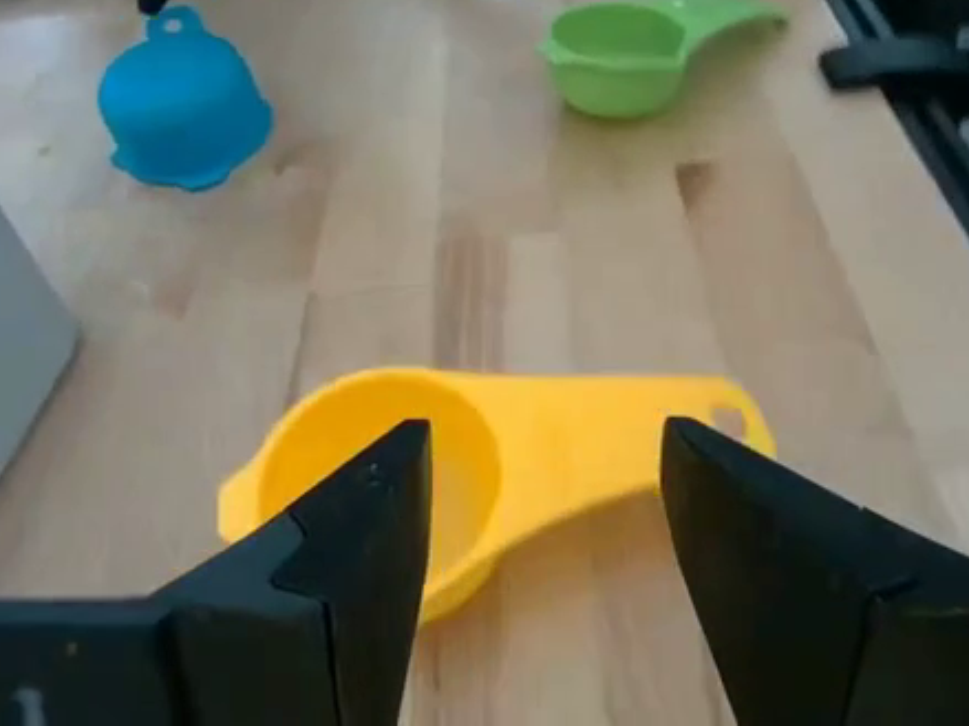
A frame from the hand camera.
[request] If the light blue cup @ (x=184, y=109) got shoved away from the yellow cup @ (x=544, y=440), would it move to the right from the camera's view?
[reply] no
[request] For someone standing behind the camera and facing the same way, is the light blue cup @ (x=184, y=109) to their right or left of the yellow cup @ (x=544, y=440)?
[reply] left
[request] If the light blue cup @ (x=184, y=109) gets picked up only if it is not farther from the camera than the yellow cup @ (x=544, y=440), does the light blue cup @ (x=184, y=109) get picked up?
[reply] no
